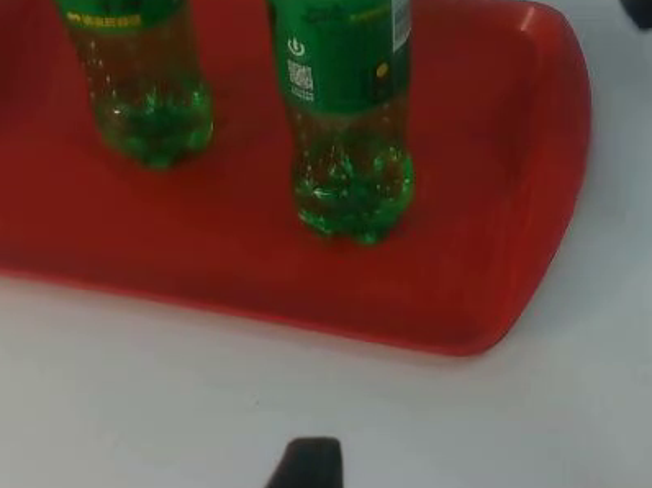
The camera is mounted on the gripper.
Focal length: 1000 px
[request] The point at x=4, y=20 is how far from the camera?
[reply] 0.625 meters
[request] What depth would a depth sensor at the camera report for the point at x=141, y=41?
[reply] 0.487 meters
[request] Distance of the point at x=294, y=95 from the lens?
[reply] 0.438 meters
[request] Depth reading at the point at x=238, y=460?
[reply] 0.435 meters
[request] Tell me whether the point at x=570, y=138 is closer to the camera than the point at x=452, y=10.
[reply] yes
[request] distance from camera to the point at x=339, y=133?
[reply] 0.450 meters
[request] how far away is the point at x=452, y=10 from the point at x=570, y=138
[reply] 0.130 meters
[request] In three-dimensional space, how far apart are the point at x=141, y=41 and the point at x=4, y=20?
[reply] 0.179 meters
